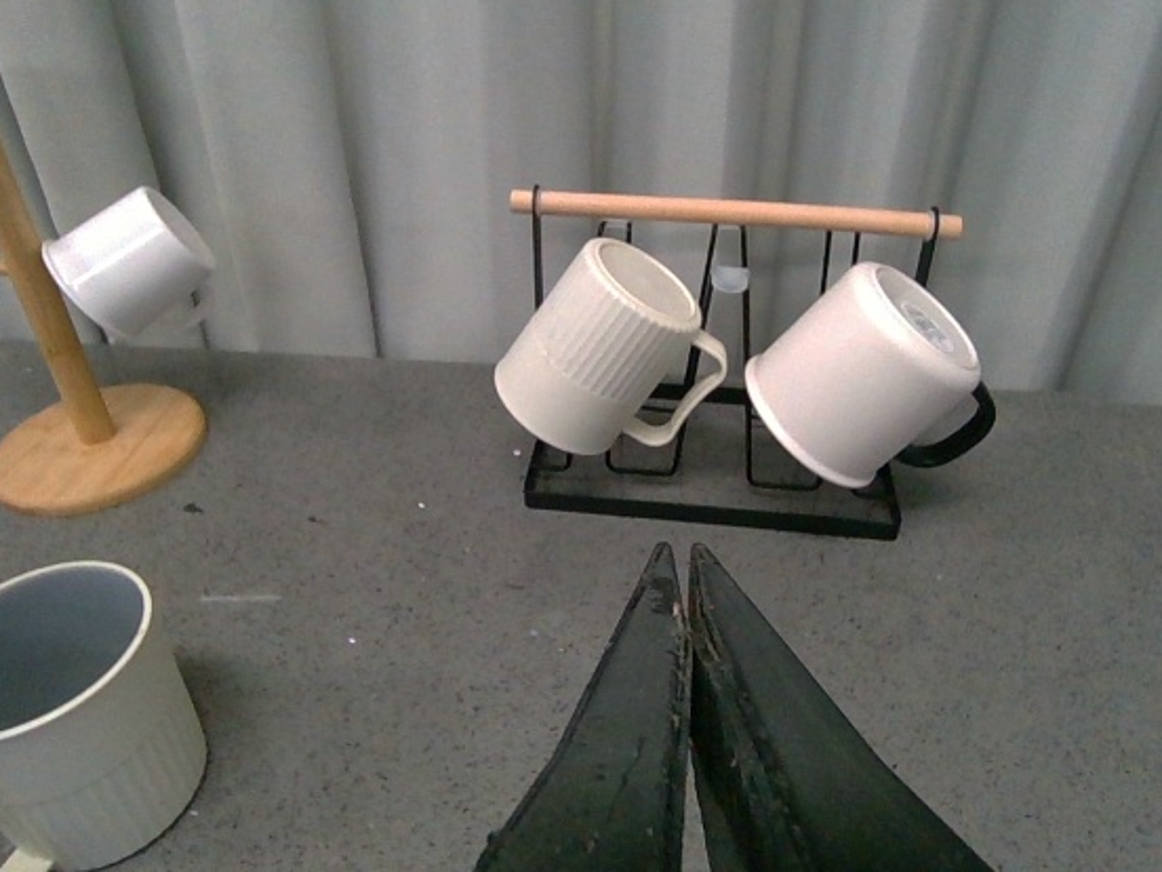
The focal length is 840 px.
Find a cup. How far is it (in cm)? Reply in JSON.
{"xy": [619, 319], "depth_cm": 42.3}
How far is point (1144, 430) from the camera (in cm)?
58.5
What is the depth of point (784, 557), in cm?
47.7
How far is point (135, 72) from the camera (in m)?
0.564
